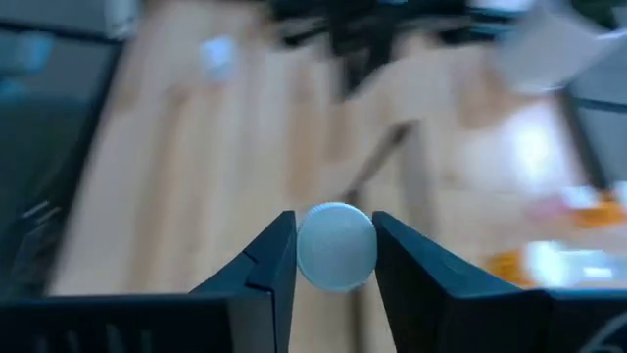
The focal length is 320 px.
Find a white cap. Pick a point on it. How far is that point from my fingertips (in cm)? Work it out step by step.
Where the fingertips would meet: pixel (343, 232), depth: about 10.9 cm
White cap: pixel (336, 240), depth: about 9.8 cm
Ahead = object depth - fingertip depth = 9.8 - 10.9 = -1.1 cm
Right of the fingertips: about -0.3 cm
Down from the fingertips: about 0.1 cm
Distance = sqrt(ahead^2 + right^2 + down^2) = sqrt((-1.1)^2 + (-0.3)^2 + 0.1^2) = 1.1 cm
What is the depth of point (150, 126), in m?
0.400
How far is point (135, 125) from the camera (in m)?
0.397
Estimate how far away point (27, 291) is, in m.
0.309
